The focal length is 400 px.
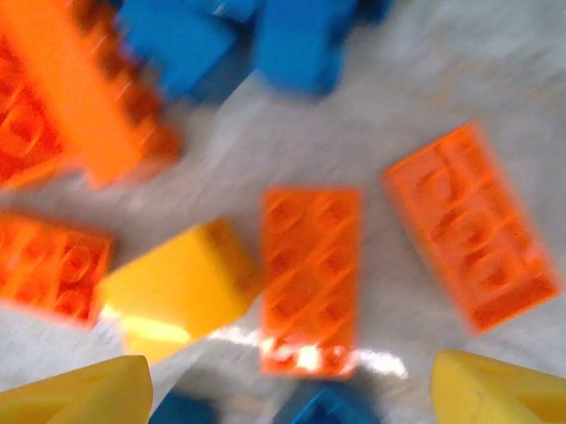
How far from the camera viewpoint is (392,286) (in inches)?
5.81

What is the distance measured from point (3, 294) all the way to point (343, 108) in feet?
0.458

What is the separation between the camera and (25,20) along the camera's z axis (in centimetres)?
12.2

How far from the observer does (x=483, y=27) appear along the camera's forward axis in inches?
5.34

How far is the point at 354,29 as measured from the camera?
140 mm

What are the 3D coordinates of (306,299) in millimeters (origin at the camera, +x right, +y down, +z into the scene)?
(8, 28, 129)

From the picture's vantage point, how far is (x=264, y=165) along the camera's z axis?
0.148 metres

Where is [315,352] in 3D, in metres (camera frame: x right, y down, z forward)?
(0.011, 0.046, 0.131)

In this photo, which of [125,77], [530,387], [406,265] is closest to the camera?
[530,387]

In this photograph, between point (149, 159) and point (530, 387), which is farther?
point (149, 159)

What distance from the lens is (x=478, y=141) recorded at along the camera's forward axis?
0.416 ft

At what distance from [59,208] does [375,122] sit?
12.7 centimetres

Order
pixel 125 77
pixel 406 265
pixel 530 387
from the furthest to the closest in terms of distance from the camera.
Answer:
pixel 406 265, pixel 125 77, pixel 530 387

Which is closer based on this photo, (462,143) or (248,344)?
(462,143)

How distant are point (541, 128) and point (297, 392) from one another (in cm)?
13.0

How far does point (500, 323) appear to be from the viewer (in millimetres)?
144

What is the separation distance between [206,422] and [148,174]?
96 millimetres

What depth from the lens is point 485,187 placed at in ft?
0.420

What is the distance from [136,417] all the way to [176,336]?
4.0 centimetres

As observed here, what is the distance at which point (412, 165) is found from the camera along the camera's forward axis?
0.130 m

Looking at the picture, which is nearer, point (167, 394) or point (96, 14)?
point (96, 14)

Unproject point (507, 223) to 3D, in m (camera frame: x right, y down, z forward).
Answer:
(0.073, 0.004, 0.128)

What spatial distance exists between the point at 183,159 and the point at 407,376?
118mm
